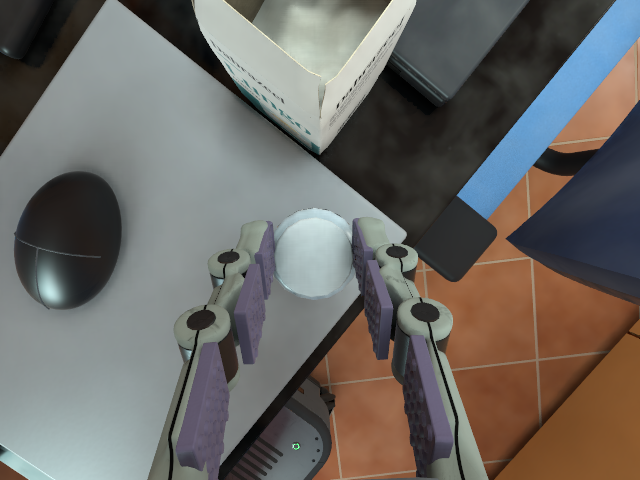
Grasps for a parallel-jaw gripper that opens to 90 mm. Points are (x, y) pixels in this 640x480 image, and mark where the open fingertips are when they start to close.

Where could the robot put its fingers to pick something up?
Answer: [[11, 253], [134, 279]]

